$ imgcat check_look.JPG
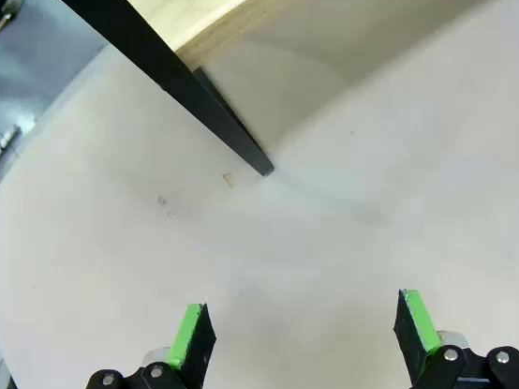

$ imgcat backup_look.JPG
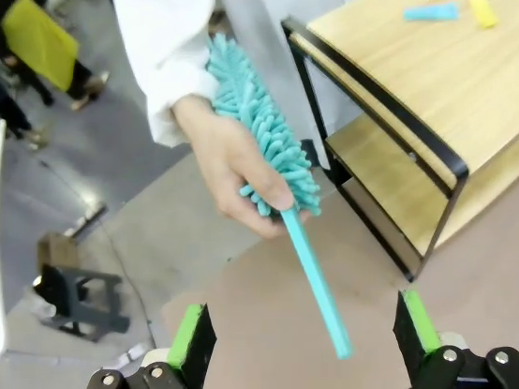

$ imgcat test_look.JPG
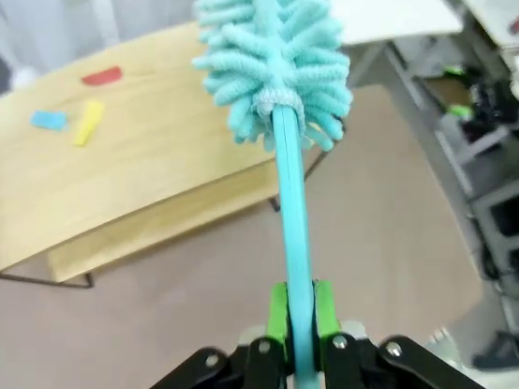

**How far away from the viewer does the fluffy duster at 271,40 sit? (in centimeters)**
It's about 13.0 centimetres away.

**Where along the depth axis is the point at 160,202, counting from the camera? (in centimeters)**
30.7 centimetres or so.

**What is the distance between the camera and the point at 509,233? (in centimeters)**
The depth is 160.6 centimetres.

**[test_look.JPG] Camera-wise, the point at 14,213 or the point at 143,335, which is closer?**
Going with the point at 14,213.

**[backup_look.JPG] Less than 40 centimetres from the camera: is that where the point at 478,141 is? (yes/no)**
yes

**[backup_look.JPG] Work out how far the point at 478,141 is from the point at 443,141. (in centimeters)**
Roughly 3.5 centimetres in a straight line.

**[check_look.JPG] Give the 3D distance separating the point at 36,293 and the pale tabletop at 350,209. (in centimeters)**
Best guess: 32.7 centimetres.

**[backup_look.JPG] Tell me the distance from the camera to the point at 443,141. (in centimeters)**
About 18.3 centimetres from the camera.

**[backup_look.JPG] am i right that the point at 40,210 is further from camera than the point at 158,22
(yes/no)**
yes

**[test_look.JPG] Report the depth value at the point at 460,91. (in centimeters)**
I'd estimate 201.1 centimetres.

